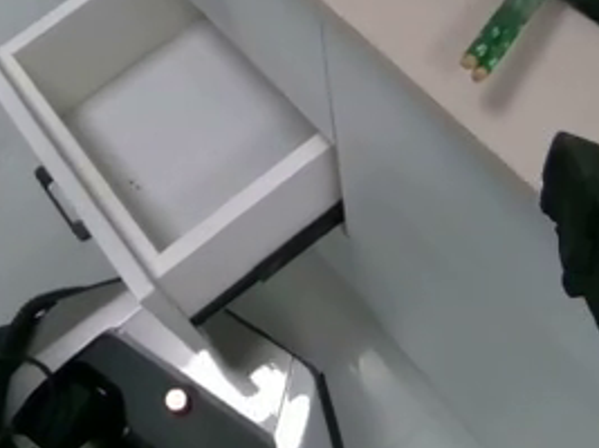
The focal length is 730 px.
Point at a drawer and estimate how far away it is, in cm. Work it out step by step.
Pixel: (191, 175)
Endpoints: (41, 21), (269, 256)
Span in the image = sqrt((269 - 41)^2 + (256 - 21)^2) = 327 px
Actual span: about 34.3 cm
Distance from the camera = focal length * actual span / span in the image = 730 * 34.3 / 327 = 76.6 cm
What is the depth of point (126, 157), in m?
0.849
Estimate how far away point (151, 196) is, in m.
0.824
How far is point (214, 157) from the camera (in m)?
0.818
